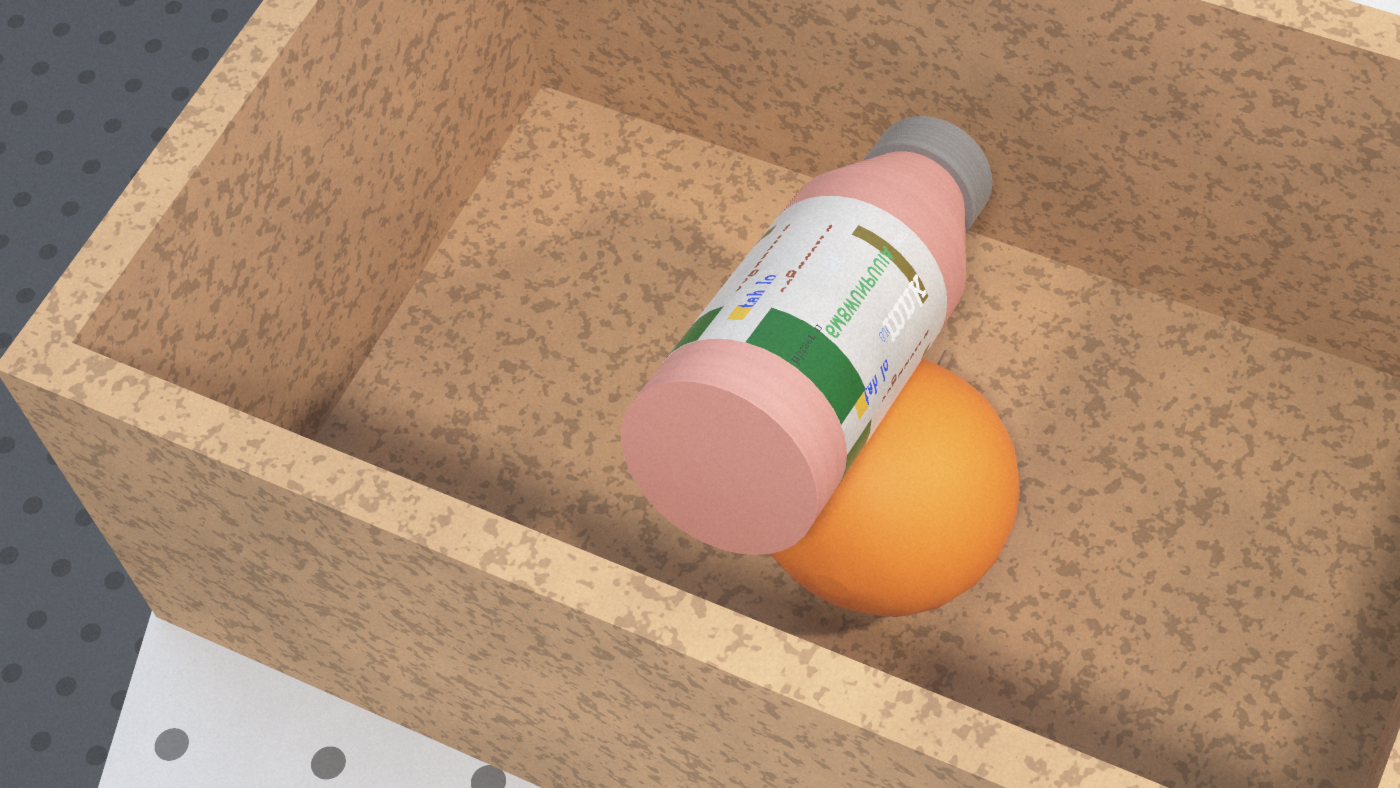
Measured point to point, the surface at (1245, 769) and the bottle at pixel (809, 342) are 15.7 cm apart.
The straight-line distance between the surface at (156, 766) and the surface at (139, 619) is 108.8 cm.
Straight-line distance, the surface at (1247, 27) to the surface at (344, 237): 22.7 cm.
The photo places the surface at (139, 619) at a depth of 162.0 cm.
